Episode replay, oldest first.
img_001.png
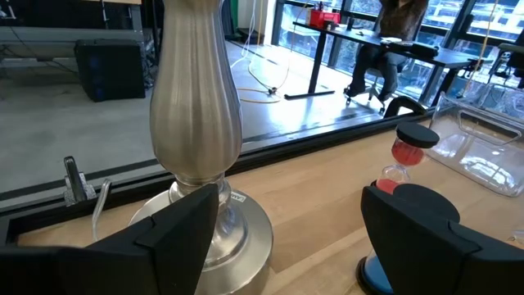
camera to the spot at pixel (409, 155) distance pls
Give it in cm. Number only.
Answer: 30.1
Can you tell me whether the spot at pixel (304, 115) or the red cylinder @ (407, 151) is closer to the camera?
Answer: red cylinder @ (407, 151)
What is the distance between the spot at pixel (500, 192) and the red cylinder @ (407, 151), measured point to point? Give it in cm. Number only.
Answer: 23.0
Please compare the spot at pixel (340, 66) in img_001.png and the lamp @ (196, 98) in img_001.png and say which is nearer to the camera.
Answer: lamp @ (196, 98) in img_001.png
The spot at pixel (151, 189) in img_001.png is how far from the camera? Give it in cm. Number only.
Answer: 30.1
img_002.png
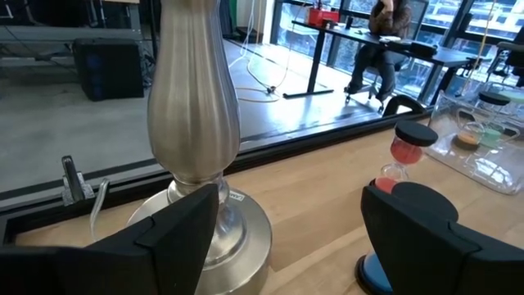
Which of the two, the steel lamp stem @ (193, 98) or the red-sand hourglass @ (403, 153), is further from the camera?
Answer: red-sand hourglass
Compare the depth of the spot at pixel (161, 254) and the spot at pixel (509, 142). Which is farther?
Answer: spot at pixel (509, 142)
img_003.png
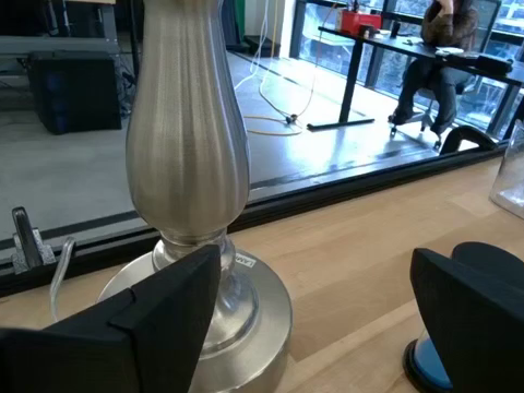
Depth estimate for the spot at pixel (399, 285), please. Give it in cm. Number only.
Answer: 31.7
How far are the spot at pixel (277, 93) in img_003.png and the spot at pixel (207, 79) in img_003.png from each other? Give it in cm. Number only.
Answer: 373.9
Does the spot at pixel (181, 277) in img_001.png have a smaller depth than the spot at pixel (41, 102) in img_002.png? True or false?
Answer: True.
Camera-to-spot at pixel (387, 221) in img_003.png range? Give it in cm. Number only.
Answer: 40.5
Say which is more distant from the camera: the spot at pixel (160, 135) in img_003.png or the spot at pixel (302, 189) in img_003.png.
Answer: spot at pixel (302, 189) in img_003.png
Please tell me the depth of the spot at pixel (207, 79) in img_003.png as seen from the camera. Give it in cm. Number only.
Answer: 14.2
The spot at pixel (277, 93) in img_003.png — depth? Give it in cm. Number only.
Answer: 372.9
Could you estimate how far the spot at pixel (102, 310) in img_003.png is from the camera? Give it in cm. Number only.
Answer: 6.7
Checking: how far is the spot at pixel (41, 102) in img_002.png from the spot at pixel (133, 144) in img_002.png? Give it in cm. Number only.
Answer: 109.6
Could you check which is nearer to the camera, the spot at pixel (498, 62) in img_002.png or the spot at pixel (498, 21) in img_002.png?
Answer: spot at pixel (498, 62) in img_002.png
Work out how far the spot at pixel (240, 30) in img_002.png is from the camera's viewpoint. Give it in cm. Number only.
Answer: 503.7
